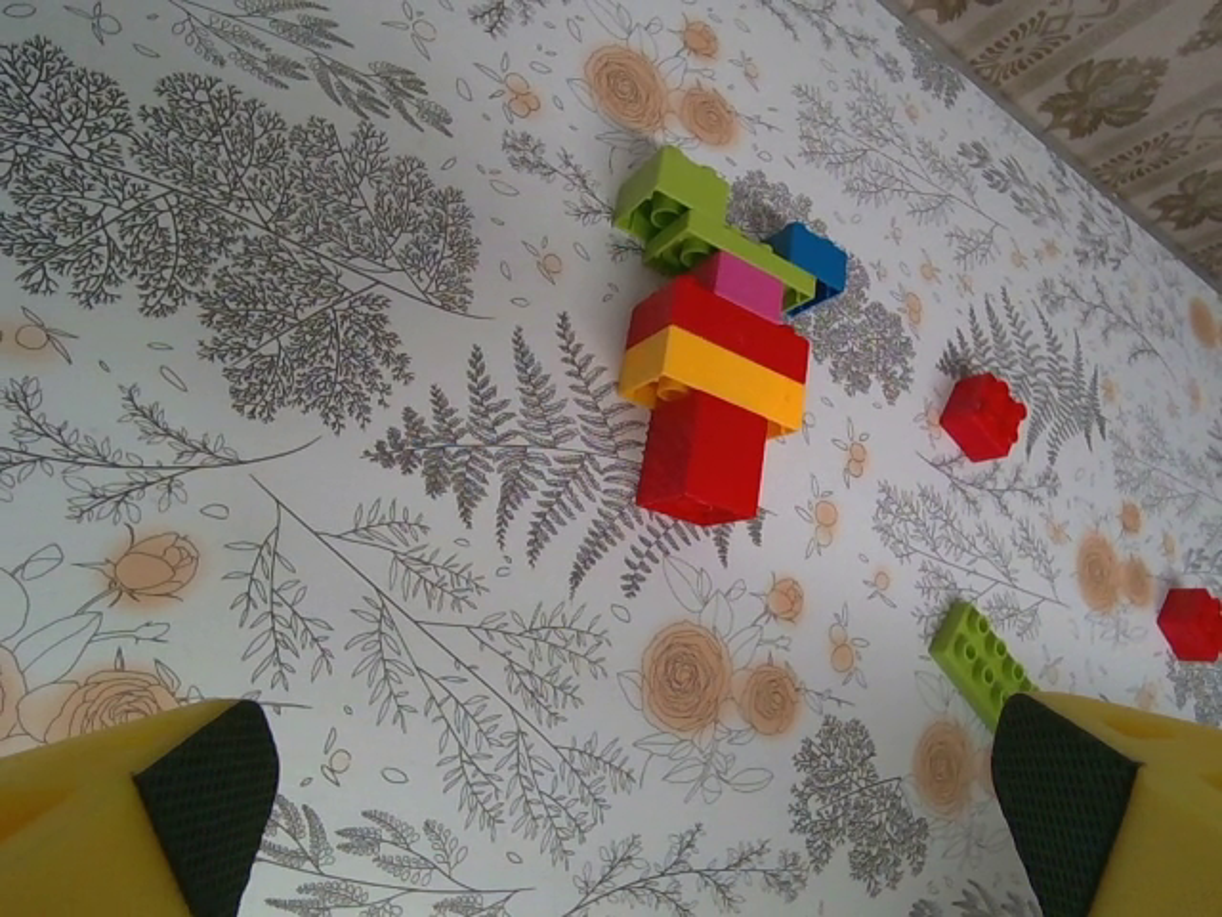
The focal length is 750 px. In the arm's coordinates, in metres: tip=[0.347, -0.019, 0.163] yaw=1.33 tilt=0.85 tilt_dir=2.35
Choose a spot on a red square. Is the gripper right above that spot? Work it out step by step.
Red square: pixel (982, 415)
Where the gripper would land: (370, 685)
Error right in the picture ≈ 0.276 m
Error up in the picture ≈ 0.117 m
Picture right, in the arm's axes = (cos(yaw), sin(yaw)) = (cos(1.33), sin(1.33)) = (0.238, 0.971)
Picture up, in the arm's axes = (-sin(yaw), cos(yaw)) = (-0.971, 0.238)
Move = error right * picture right + error up * picture up = 0.276 * (0.238, 0.971) + 0.117 * (-0.971, 0.238) = (-0.048, 0.296) m
New position = tip + move = (0.347, -0.019) + (-0.048, 0.296) = (0.299, 0.277) m
Length of the move = sqrt((-0.048)^2 + 0.296^2) = 0.300 m
Lined up (within 0.02 m)? 0.300 >= 0.02, so no
